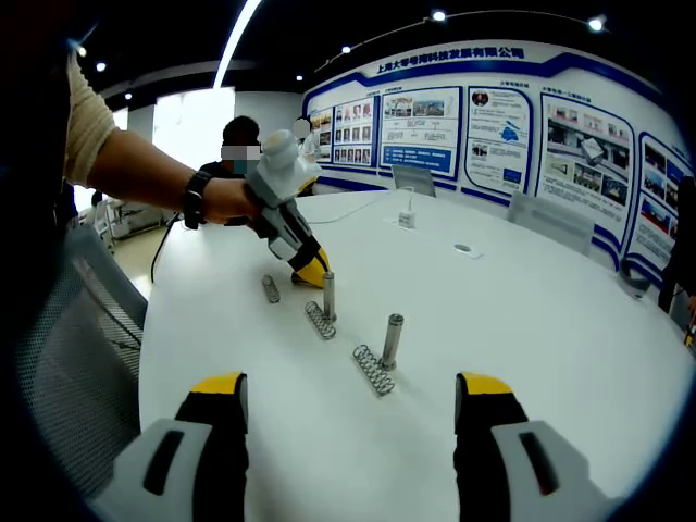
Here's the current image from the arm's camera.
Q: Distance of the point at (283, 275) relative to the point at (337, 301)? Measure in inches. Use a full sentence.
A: Going straight from the point at (337, 301) to the point at (283, 275) covers 4.1 in.
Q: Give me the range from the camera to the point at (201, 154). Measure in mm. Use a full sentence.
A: The point at (201, 154) has a depth from the camera of 3101 mm.
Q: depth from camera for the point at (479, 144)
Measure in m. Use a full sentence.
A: The distance from the camera to the point at (479, 144) is 1.688 m.
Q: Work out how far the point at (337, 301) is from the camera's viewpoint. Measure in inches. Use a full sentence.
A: In this image, the depth of the point at (337, 301) is roughly 11.2 in.
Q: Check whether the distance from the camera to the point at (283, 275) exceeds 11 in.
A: Yes.
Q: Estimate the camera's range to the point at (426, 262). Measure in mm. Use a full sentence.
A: Measured from the camera, the point at (426, 262) is 396 mm away.
